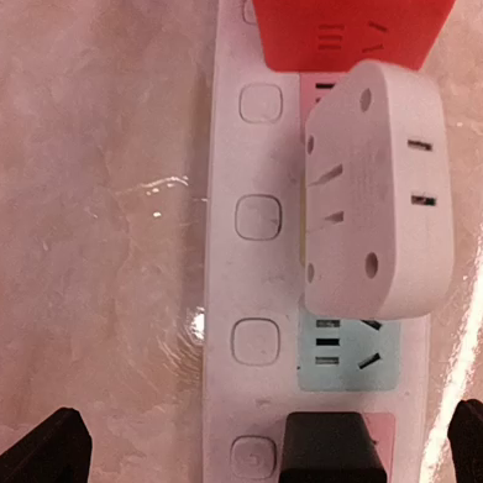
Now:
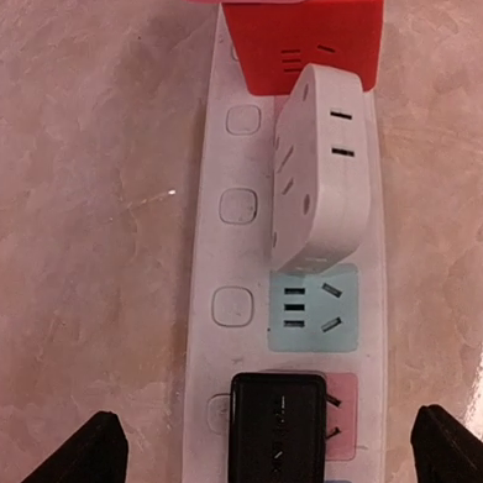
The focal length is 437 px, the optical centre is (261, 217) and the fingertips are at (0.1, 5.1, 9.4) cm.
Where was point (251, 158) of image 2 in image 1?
[272, 156]
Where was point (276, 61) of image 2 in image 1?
[310, 36]
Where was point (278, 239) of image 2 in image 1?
[317, 275]
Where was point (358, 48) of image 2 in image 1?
[420, 30]
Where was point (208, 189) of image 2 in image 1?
[219, 194]
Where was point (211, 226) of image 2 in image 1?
[226, 242]
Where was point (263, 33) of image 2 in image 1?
[301, 4]
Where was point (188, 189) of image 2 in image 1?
[188, 180]
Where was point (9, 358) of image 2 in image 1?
out of view
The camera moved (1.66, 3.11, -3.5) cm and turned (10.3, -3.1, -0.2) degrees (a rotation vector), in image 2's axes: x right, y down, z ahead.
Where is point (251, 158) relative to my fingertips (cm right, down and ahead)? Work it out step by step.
Match in image 1: (272, 156)
Lens distortion: small
Without the rotation = (272, 156) rotated by (-10.3, 3.1, 0.2) degrees = (296, 235)
Shift in y = 235 − 158 = 77 px
Pixels from centre = 235 − 217 = 18 px
Depth = (focal length × move down − pixels from centre × move ahead) ÷ shift = (437 × 3.11 − 18 × (-3.5)) ÷ 77 = (1359.07 − (-63)) ÷ 77 = 1422.07 ÷ 77 = 18.5 cm
Right of the camera = (x − centre x) × depth ÷ focal length = (251 − 261) × 18.5 ÷ 437 = -0.4 cm
Down from the camera = (y − centre y) × depth ÷ focal length = (158 − 217) × 18.5 ÷ 437 = -2.5 cm
Offset = (right, down, depth) − fingertips = (-0.4, -2.5, 18.5) − (0.1, 5.1, 9.4) = (-0.5, -7.6, 9.1) cm
Between the fingers? no
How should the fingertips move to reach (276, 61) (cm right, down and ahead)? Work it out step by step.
Match in image 1: (310, 36)
Lens distortion: large, but it has little effect on this depth
Without the rotation = (310, 36) rotated by (-10.3, 3.1, 0.2) degrees = (331, 122)
Shift in y = 122 − 61 = 61 px
Pixels from centre = 122 − 217 = -95 px
Depth = (focal length × move down − pixels from centre × move ahead) ÷ shift = (437 × 3.11 − (-95) × (-3.5)) ÷ 61 = (1359.07 − 332.5) ÷ 61 = 1026.57 ÷ 61 = 16.8 cm
Right of the camera ≈ 0.6 cm
Down from the camera ≈ -6.3 cm
Offset = (right, down, depth) − fingertips = (0.6, -6.3, 16.8) − (0.1, 5.1, 9.4) = (0.5, -11.4, 7.4) cm
Between the fingers? no
